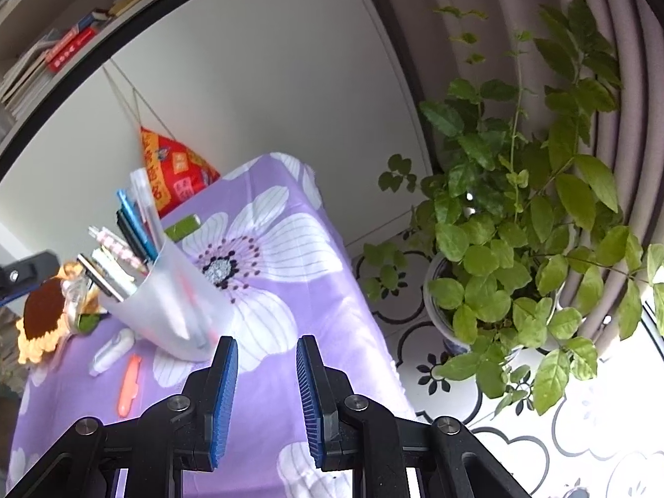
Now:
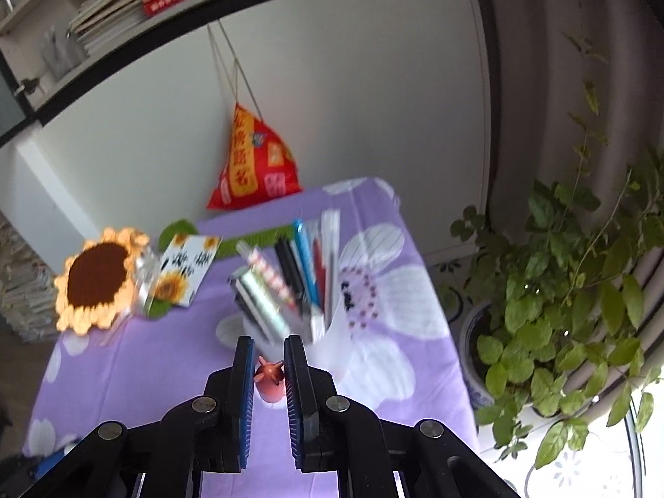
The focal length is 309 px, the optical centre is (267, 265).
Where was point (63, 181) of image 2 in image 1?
[21, 239]
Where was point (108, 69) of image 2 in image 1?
[33, 127]
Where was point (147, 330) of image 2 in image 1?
[85, 345]
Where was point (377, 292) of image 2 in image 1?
[260, 251]
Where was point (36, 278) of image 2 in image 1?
hidden
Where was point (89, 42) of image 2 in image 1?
[15, 108]
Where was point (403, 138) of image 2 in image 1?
[313, 114]
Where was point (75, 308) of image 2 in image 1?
[29, 341]
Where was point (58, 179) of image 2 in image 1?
[16, 238]
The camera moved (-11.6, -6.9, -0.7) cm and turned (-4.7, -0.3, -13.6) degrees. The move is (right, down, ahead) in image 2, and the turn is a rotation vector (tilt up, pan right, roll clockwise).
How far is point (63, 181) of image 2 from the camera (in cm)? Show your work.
Same point in image 1: (21, 239)
Lens distortion: too large to triangulate
Depth by eye ≈ 66.2 cm
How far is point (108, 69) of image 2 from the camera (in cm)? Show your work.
Same point in image 1: (33, 127)
Lens distortion: too large to triangulate
Depth by eye ≈ 49.3 cm
